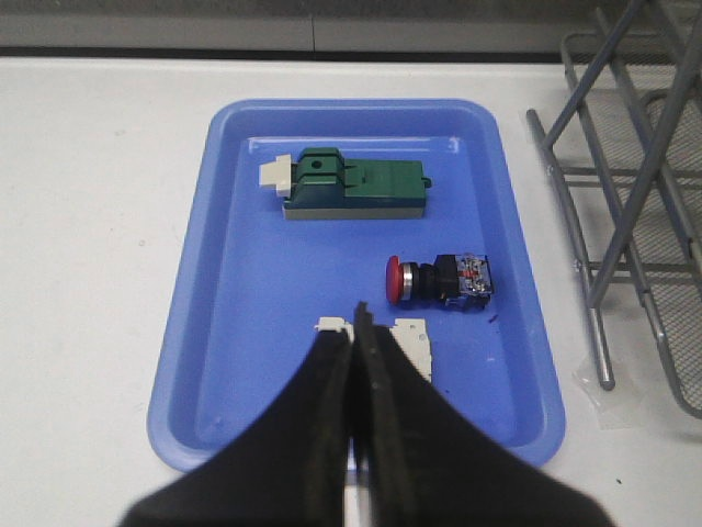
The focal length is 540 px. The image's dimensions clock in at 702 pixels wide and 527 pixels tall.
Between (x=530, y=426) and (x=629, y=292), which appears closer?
(x=530, y=426)

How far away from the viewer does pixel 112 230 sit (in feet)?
1.498

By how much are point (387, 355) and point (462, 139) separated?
17.08 inches

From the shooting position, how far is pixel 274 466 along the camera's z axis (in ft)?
0.219

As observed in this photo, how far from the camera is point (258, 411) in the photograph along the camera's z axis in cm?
36.6

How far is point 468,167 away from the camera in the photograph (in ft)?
1.612

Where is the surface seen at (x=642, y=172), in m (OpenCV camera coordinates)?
(0.173, -0.039, 0.323)

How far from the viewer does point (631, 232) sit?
35.0 cm

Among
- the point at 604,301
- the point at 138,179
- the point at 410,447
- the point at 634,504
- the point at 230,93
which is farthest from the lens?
the point at 230,93

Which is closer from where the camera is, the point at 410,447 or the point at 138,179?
the point at 410,447

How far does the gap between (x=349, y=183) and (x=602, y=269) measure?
0.199m

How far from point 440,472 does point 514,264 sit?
13.96 inches

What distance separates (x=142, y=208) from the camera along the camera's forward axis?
47.0cm

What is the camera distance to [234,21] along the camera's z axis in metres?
0.552

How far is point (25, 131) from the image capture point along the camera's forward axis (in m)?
0.522

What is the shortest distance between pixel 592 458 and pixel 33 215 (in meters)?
0.473

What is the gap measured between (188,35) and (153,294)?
0.297 meters

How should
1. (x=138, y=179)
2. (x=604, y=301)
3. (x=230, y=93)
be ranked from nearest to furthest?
1. (x=604, y=301)
2. (x=138, y=179)
3. (x=230, y=93)

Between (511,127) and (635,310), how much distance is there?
0.206 metres

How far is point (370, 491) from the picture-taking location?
8.0cm

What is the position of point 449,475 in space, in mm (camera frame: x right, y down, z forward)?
(11, 28, 64)

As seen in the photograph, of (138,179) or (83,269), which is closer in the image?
(83,269)

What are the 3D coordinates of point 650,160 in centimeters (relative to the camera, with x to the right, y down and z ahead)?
(17.4, -4.6, 31.6)
